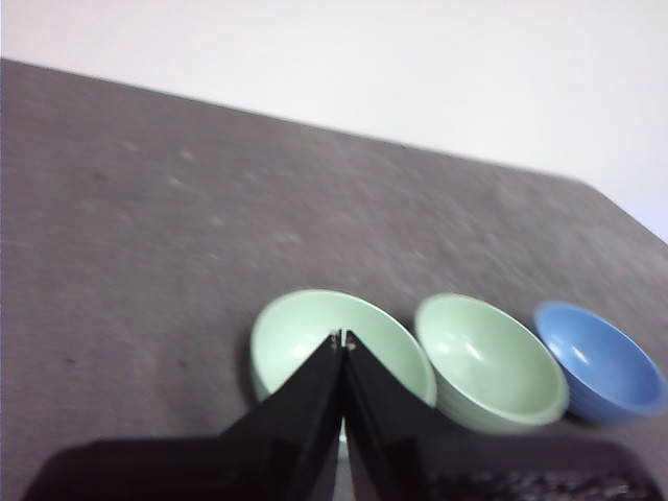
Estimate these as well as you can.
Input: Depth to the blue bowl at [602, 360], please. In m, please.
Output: ~0.522m
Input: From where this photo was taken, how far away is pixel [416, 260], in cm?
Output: ~59.3cm
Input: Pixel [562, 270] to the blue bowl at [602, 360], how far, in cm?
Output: ~21.9cm
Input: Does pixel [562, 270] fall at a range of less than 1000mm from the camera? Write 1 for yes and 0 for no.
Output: 1
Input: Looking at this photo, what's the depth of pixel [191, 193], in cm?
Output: ~53.3cm
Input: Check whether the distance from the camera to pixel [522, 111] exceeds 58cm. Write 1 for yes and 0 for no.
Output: 1
